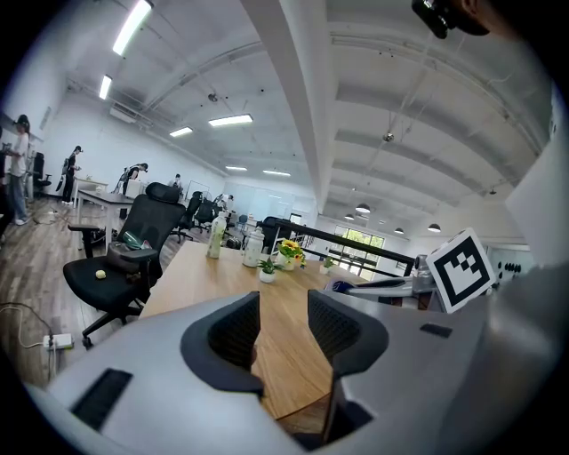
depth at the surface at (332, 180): 16.9 feet
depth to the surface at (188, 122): 10.1 feet
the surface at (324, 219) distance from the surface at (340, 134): 11.7 feet
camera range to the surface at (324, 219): 19.1 feet
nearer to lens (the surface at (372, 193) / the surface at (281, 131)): the surface at (281, 131)
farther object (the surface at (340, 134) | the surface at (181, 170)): the surface at (181, 170)
